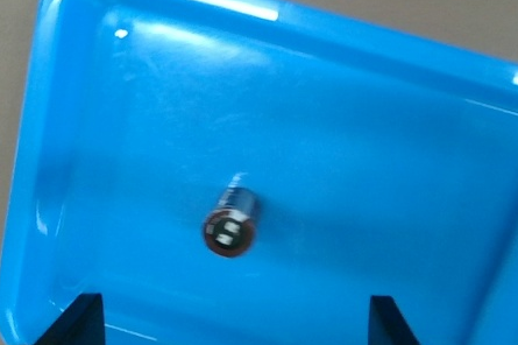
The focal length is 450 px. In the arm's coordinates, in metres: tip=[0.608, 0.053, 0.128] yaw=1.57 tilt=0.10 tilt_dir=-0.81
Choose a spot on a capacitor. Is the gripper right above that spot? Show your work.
Capacitor: pixel (231, 222)
Where the gripper would land: (259, 230)
Gap right in the picture: about -0.015 m
Gap up in the picture: about 0.008 m
Picture right, in the arm's axes = (cos(yaw), sin(yaw)) = (cos(1.57), sin(1.57)) = (0.001, 1.000)
Picture up, in the arm's axes = (-sin(yaw), cos(yaw)) = (-1.000, 0.001)
Move = gap right * picture right + gap up * picture up = -0.015 * (0.001, 1.000) + 0.008 * (-1.000, 0.001) = (-0.008, -0.015) m
Target = tip + move = (0.608, 0.053) + (-0.008, -0.015) = (0.600, 0.038) m
Distance to move = sqrt((-0.008)^2 + (-0.015)^2) = 0.017 m
Lined up (within 0.02 m)? 0.017 < 0.02, so yes
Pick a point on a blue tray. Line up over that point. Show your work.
Blue tray: pixel (440, 177)
Where the gripper would land: (259, 230)
Gap right in the picture: about 0.111 m
Gap up in the picture: about 0.024 m
Picture right, in the arm's axes = (cos(yaw), sin(yaw)) = (cos(1.57), sin(1.57)) = (0.001, 1.000)
Picture up, in the arm's axes = (-sin(yaw), cos(yaw)) = (-1.000, 0.001)
Move = gap right * picture right + gap up * picture up = 0.111 * (0.001, 1.000) + 0.024 * (-1.000, 0.001) = (-0.024, 0.111) m
Target = tip + move = (0.608, 0.053) + (-0.024, 0.111) = (0.584, 0.164) m
Distance to move = sqrt((-0.024)^2 + 0.111^2) = 0.114 m
Already lined up (within 0.02 m)? 0.114 >= 0.02, so no
